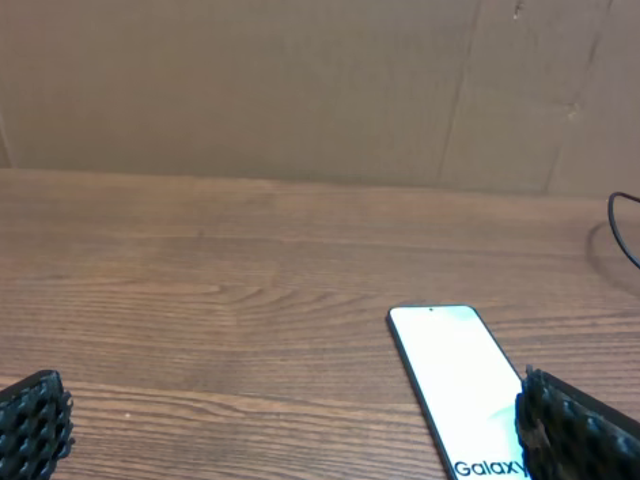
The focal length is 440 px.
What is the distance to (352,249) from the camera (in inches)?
18.48

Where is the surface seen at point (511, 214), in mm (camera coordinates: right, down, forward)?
(235, -32, 567)

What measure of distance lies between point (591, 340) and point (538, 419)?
0.332 m

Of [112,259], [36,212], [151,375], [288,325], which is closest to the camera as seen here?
[151,375]

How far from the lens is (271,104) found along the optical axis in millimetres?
578

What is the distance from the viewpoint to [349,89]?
22.28 inches

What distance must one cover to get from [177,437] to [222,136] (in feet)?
1.421

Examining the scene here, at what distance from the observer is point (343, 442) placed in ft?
0.892

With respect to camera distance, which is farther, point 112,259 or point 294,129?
point 294,129

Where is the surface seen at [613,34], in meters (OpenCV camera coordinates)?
(0.333, -0.234, 0.531)

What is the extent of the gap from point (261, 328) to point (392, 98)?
359mm

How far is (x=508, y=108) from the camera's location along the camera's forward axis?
0.573m

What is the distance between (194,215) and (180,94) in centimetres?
18.3

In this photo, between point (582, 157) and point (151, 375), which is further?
point (582, 157)

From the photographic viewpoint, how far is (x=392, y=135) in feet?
1.949

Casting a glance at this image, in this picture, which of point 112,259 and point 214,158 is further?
point 214,158

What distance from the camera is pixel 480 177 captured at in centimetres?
62.0

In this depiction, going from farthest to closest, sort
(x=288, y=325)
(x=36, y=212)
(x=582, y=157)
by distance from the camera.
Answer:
(x=582, y=157) → (x=36, y=212) → (x=288, y=325)

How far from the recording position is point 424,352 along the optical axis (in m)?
0.334

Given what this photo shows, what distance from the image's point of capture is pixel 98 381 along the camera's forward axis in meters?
0.294

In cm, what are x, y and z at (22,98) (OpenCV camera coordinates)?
(-42.5, -20.2, 59.1)

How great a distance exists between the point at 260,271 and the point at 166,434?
0.185 m

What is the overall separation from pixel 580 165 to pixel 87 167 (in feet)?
2.278
